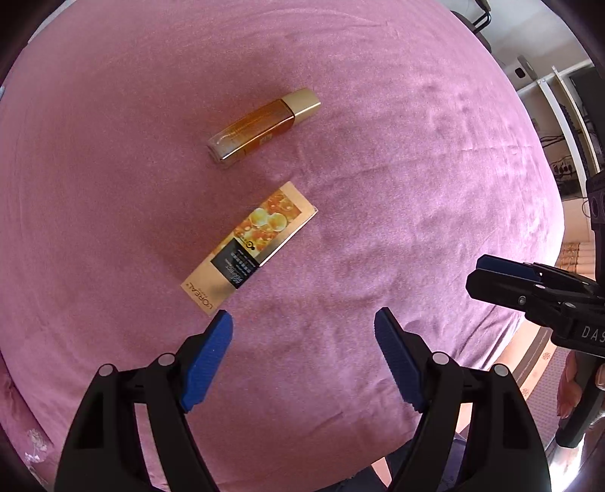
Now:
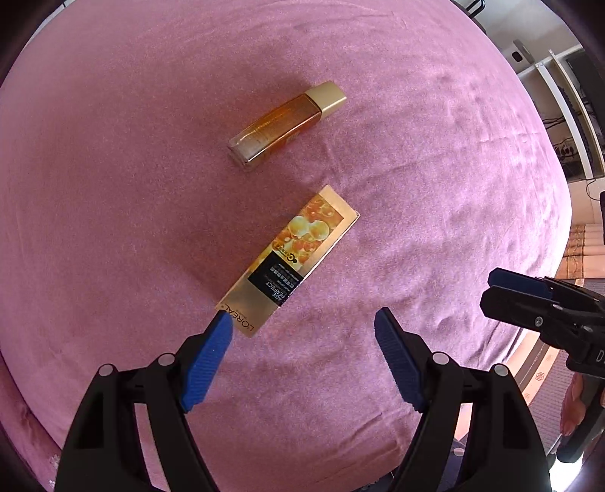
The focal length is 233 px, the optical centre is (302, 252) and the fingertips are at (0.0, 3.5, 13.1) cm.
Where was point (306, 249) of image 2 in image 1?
[264, 238]
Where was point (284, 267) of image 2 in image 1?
[243, 253]
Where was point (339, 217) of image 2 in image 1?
[297, 211]
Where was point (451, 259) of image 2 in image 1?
[420, 263]
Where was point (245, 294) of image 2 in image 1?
[207, 275]
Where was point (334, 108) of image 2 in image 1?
[308, 112]
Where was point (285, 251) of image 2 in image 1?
[245, 239]
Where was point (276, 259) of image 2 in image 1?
[236, 245]
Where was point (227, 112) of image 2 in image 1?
[212, 114]
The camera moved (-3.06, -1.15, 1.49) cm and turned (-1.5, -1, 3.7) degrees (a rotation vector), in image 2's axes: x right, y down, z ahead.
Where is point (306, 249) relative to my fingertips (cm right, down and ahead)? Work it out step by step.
Match in image 1: (264, 238)
Lens distortion: small
Without the rotation = (264, 238) rotated by (1.5, 1, -3.7) degrees = (267, 234)
Shift in x = 267 − 306 = -39 px
Pixels from centre = 267 − 302 = -35 px
Depth = (focal length × move right − pixels from centre × move ahead) / shift = (233 × (-3.06) − (-35) × 1.49) / (-39) = (-712.98 − (-52.15)) / (-39) = -660.83 / (-39) = 16.9 cm
Right of the camera = (x − centre x) × depth / focal length = (306 − 302) × 16.9 / 233 = 0.3 cm
Down from the camera = (y − centre y) × depth / focal length = (249 − 252) × 16.9 / 233 = -0.2 cm
Offset = (right, down, depth) − fingertips = (0.3, -0.2, 16.9) − (0.0, 3.5, 13.1) = (0.3, -3.7, 3.8) cm
Between the fingers? no
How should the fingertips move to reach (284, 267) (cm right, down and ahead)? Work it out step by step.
Match in image 1: (243, 253)
Lens distortion: small
Without the rotation = (243, 253) rotated by (1.5, 1, -3.7) degrees = (247, 251)
Shift in x = 247 − 284 = -37 px
Pixels from centre = 247 − 302 = -55 px
Depth = (focal length × move right − pixels from centre × move ahead) / shift = (233 × (-3.06) − (-55) × 1.49) / (-37) = (-712.98 − (-81.95)) / (-37) = -631.03 / (-37) = 17.1 cm
Right of the camera = (x − centre x) × depth / focal length = (284 − 302) × 17.1 / 233 = -1.3 cm
Down from the camera = (y − centre y) × depth / focal length = (267 − 252) × 17.1 / 233 = 1.1 cm
Offset = (right, down, depth) − fingertips = (-1.3, 1.1, 17.1) − (0.0, 3.5, 13.1) = (-1.3, -2.4, 4.0) cm
Between the fingers? no
